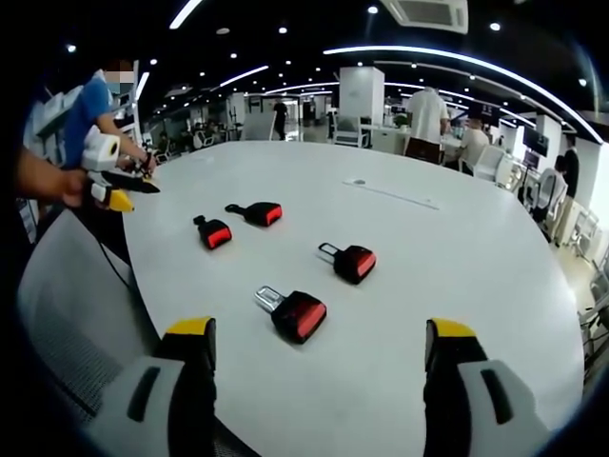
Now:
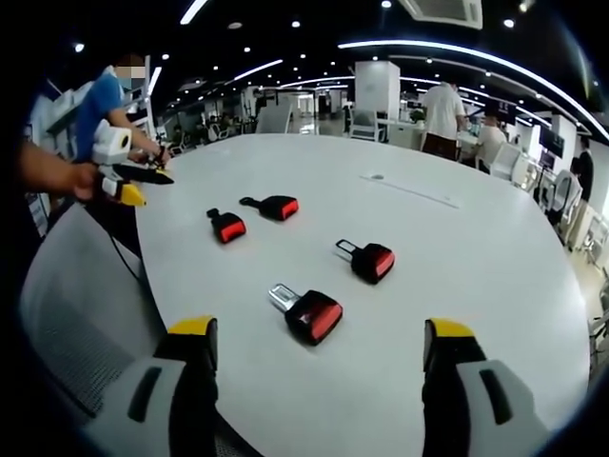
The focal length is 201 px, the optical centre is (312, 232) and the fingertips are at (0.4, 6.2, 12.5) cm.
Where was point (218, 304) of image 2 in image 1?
[208, 307]
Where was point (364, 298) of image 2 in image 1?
[347, 298]
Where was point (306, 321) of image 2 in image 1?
[291, 320]
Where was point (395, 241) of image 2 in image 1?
[376, 243]
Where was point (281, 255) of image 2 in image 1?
[266, 259]
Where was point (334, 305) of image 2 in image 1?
[318, 304]
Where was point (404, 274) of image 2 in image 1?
[386, 274]
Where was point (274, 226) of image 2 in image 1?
[259, 231]
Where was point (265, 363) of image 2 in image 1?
[253, 362]
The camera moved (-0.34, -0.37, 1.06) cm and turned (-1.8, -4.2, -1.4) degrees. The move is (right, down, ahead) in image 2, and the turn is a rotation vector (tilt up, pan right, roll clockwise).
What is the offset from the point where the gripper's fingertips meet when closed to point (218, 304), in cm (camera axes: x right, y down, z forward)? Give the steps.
Same point in image 1: (208, 307)
Lens distortion: too large to triangulate
Depth by eye ≈ 22.7 cm
Right of the camera ≈ -12.1 cm
Down from the camera ≈ 9.2 cm
Offset = (right, down, depth) − fingertips = (-12.1, 9.2, 22.7) − (0.4, 6.2, 12.5) = (-12.5, 3.0, 10.2) cm
Would closing now pinch that exact spot? no
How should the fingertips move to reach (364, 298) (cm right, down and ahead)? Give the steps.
Same point in image 1: (347, 298)
Lens distortion: small
Corrected for the turn = (347, 298) rotated by (1.8, 4.2, 1.4) degrees = (360, 293)
Parallax in y = 293 − 298 = -5 px, too small to triangulate
Depth by eye ≈ 23.1 cm
Right of the camera ≈ 6.4 cm
Down from the camera ≈ 8.0 cm
Offset = (right, down, depth) − fingertips = (6.4, 8.0, 23.1) − (0.4, 6.2, 12.5) = (6.0, 1.8, 10.6) cm
Would closing now pinch that exact spot? no
